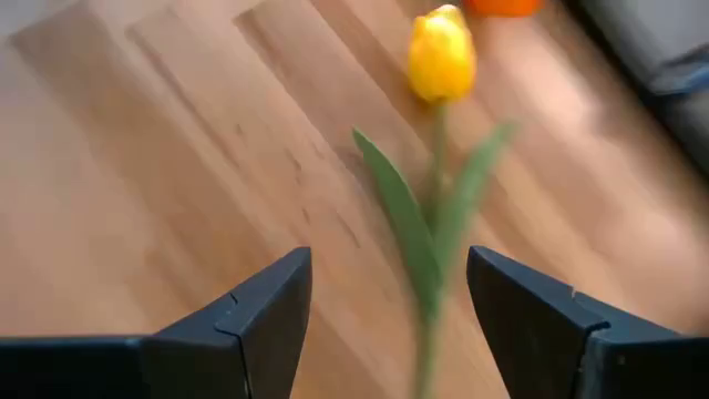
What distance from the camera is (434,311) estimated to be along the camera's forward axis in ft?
0.646

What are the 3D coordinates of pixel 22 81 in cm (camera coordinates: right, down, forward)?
(-15.7, -5.5, 16.4)

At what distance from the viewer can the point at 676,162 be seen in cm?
25.1

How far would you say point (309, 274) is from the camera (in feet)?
0.324

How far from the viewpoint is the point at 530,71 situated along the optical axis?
0.231m

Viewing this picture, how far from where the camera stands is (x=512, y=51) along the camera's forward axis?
0.230m

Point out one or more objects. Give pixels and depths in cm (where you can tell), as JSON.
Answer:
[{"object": "orange blossom", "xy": [504, 8]}, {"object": "wooden table", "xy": [166, 144], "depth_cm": 17.5}, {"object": "dark frame rail", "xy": [635, 75], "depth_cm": 23.8}, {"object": "loose yellow tulip", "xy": [440, 54], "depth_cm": 18.0}]

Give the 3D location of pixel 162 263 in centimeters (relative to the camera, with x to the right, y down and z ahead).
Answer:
(-9.5, 2.9, 16.8)

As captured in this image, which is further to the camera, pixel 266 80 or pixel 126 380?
pixel 266 80

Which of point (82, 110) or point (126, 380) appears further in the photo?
point (82, 110)

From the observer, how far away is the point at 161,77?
17.8 centimetres

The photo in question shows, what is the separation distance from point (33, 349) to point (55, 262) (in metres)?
0.162

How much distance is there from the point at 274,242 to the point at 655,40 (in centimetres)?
30.6

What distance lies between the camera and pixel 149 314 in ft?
0.540

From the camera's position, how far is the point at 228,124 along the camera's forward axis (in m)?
0.183

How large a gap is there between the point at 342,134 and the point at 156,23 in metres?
0.110

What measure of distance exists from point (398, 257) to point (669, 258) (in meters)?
0.193

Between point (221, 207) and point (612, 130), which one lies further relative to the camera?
point (612, 130)
